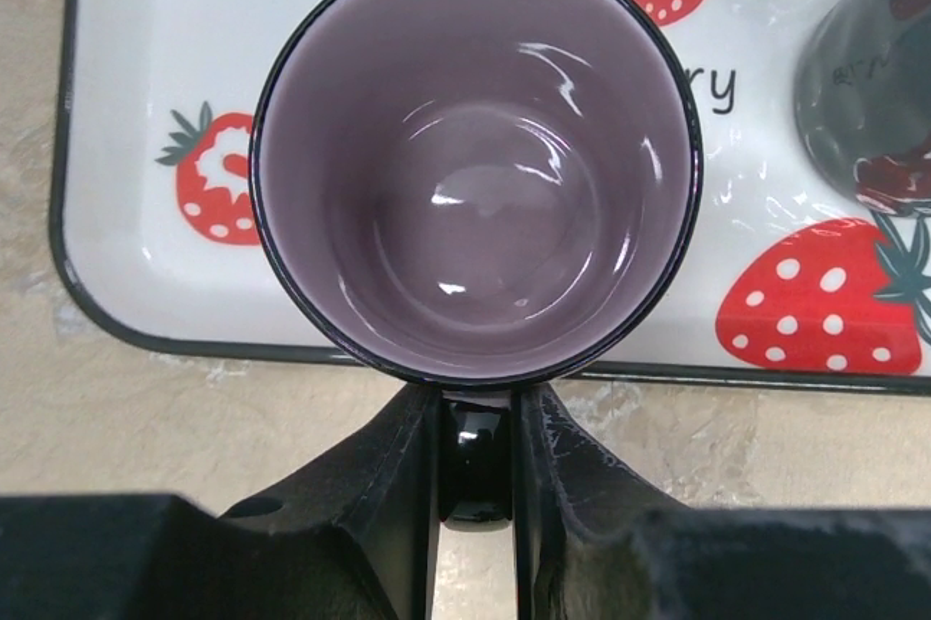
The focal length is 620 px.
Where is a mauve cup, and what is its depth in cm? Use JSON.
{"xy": [477, 163], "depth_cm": 15.9}
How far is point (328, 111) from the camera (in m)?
0.131
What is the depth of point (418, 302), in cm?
15.9
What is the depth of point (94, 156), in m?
0.209
